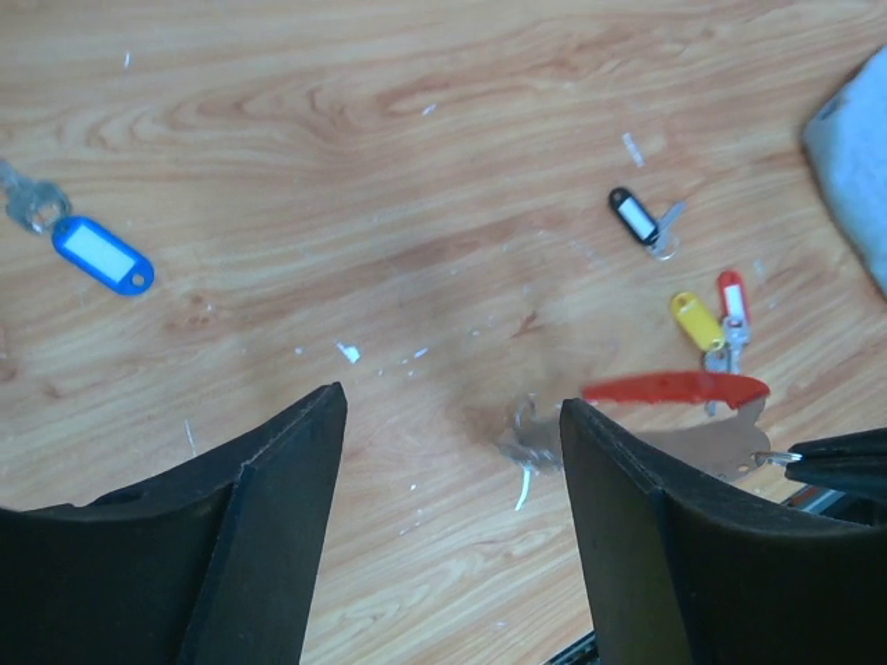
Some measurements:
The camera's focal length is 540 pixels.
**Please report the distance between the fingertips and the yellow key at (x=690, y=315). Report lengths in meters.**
0.299

